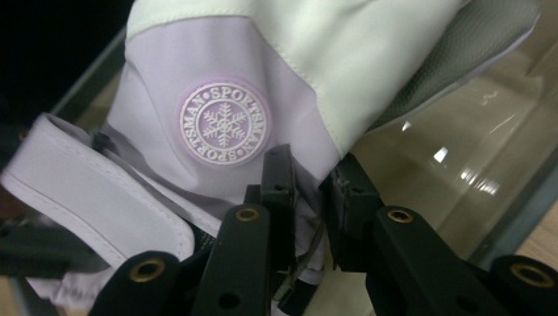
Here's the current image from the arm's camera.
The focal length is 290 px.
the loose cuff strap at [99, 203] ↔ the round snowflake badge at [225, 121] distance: 5 centimetres
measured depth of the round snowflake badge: 8 centimetres
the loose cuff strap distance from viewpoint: 9 centimetres
